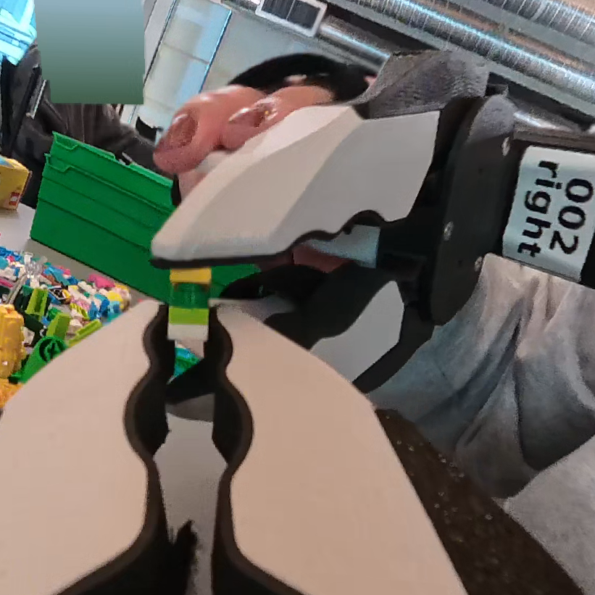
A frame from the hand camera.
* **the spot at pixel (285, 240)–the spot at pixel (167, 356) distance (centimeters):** 3
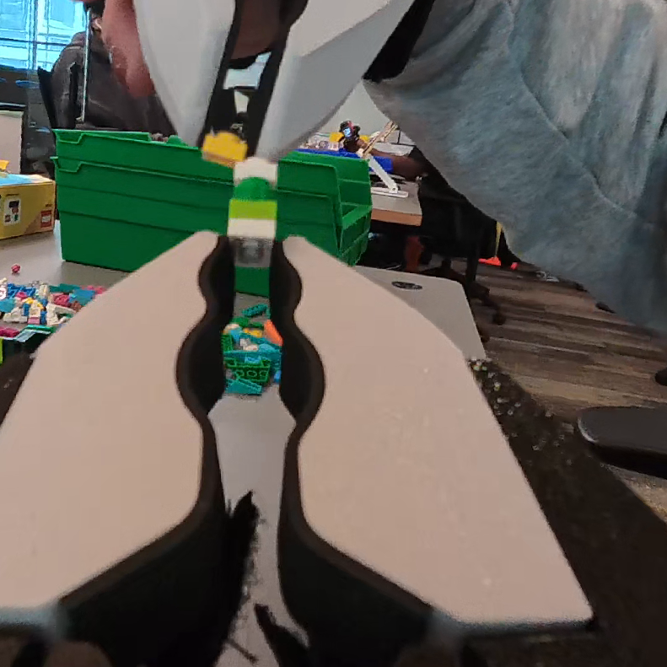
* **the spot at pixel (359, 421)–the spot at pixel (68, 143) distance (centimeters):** 61
